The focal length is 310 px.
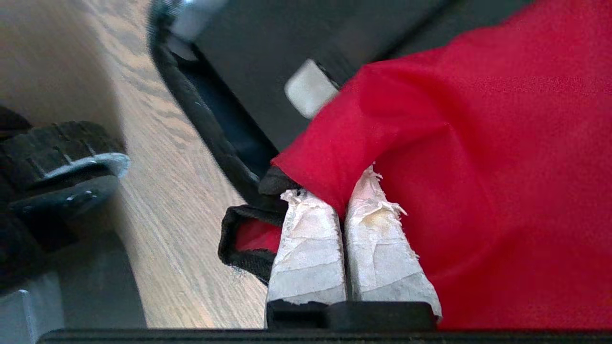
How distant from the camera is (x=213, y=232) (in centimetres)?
39.2

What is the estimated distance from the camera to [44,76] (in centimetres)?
43.1

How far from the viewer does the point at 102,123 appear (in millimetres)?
411

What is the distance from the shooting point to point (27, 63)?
1.437 feet

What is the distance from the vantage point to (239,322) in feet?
1.34

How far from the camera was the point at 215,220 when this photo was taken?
15.27 inches

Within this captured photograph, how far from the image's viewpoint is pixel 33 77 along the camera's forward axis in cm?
43.9

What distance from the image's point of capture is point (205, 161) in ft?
1.23
